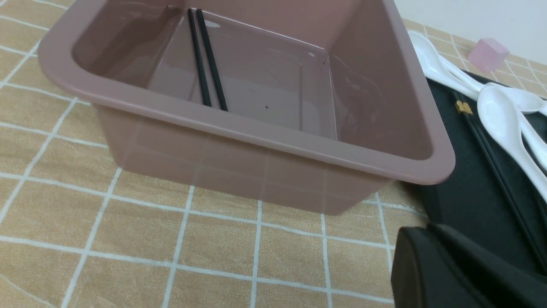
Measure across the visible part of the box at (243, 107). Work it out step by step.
Actual span ≈ 20.5 cm
Edge pixels: (96, 107), (436, 107)
Apparent span = 436 − 96 = 340 px
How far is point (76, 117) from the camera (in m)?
0.269
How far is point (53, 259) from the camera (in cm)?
20.1
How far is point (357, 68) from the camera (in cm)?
36.2
